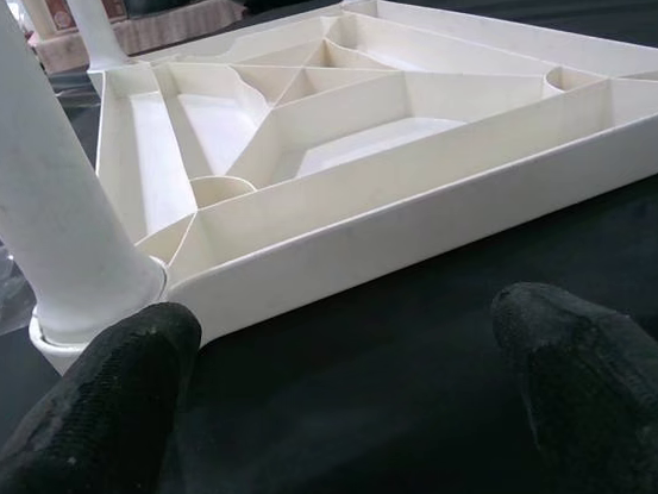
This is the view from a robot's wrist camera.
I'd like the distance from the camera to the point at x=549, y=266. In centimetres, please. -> Around 20.9cm.
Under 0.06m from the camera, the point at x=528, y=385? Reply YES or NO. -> NO.
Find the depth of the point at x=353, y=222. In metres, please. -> Around 0.193m.
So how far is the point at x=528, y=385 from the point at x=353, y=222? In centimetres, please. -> Around 11.7cm.
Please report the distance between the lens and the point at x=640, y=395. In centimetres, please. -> Around 6.3cm.
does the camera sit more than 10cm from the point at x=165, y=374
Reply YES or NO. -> NO.
